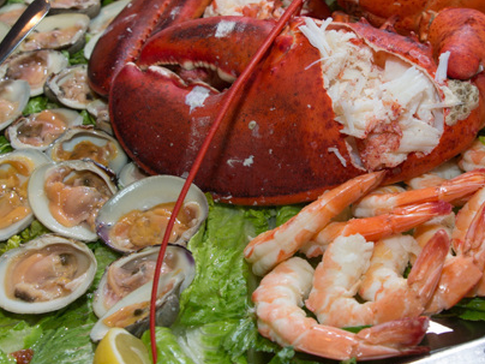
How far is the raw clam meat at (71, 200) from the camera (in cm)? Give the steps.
Edges: (27, 189), (116, 189)
Actual size ≈ 5.5 cm
Apparent size = 116 − 27 = 89 px
Focal length ≈ 850 px
Depth = focal length × actual size ÷ apparent size = 850 × 5.5 ÷ 89 = 52.5 cm
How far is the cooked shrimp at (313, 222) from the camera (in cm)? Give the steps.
Edges: (250, 262), (385, 173)
Actual size ≈ 9.0 cm
Apparent size = √((385 − 250)² + (262 − 173)²) = 162 px
Depth = focal length × actual size ÷ apparent size = 850 × 9.0 ÷ 162 = 47.2 cm
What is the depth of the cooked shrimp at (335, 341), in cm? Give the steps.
Edges: (264, 275), (425, 351)
Actual size ≈ 8.9 cm
Apparent size = √((425 − 264)² + (351 − 275)²) = 178 px
Depth = focal length × actual size ÷ apparent size = 850 × 8.9 ÷ 178 = 42.5 cm
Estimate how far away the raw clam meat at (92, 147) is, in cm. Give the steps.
Edges: (52, 143), (127, 160)
Actual size ≈ 5.1 cm
Apparent size = √((127 − 52)² + (160 − 143)²) = 77 px
Depth = focal length × actual size ÷ apparent size = 850 × 5.1 ÷ 77 = 56.3 cm
